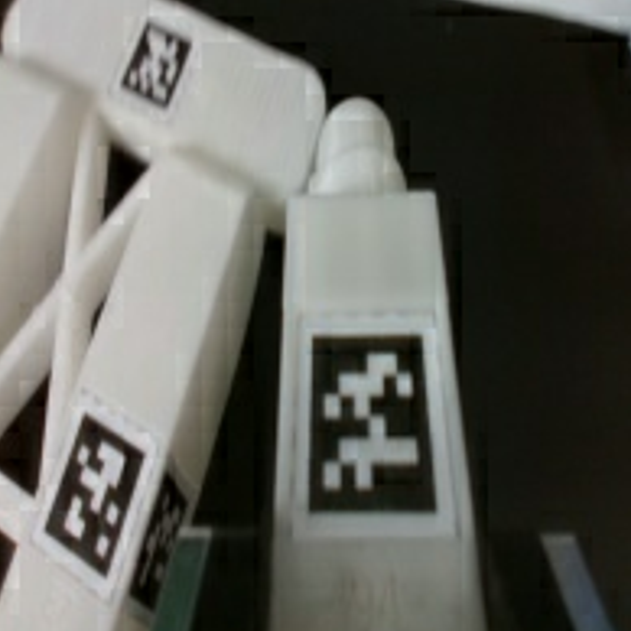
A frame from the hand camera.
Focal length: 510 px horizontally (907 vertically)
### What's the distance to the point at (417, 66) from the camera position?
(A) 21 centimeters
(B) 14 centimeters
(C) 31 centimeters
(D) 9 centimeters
(A) 21 centimeters

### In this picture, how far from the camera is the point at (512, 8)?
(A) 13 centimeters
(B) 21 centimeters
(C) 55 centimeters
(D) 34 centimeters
(B) 21 centimeters

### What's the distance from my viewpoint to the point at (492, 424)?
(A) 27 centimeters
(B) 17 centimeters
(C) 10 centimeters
(B) 17 centimeters

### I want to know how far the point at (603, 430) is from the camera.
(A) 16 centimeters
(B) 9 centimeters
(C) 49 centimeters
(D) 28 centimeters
(A) 16 centimeters

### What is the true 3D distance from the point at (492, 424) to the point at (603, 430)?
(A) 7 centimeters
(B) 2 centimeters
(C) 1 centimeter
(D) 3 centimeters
(D) 3 centimeters

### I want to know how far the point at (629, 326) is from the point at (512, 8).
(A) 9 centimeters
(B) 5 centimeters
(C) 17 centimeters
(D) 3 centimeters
(A) 9 centimeters

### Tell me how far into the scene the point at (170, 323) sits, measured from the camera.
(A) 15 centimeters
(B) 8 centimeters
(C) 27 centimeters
(A) 15 centimeters

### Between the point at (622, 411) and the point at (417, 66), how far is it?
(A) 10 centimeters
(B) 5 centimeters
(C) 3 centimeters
(A) 10 centimeters

